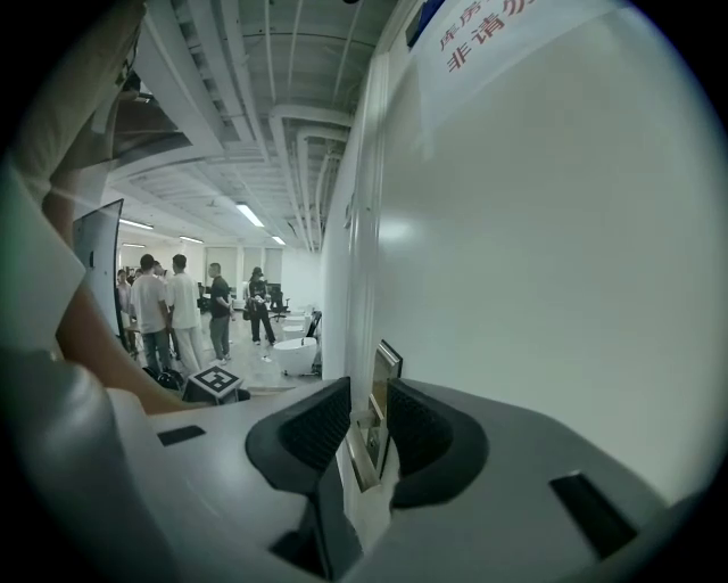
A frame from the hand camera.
the lock plate at (385, 368) depth value: 9.4 inches
distance from camera to the spot at (349, 152): 30.2 inches
range to the spot at (454, 232): 5.3 inches
the spot at (391, 237) depth estimate: 10.2 inches
distance from camera to the spot at (314, 193): 77.8 inches
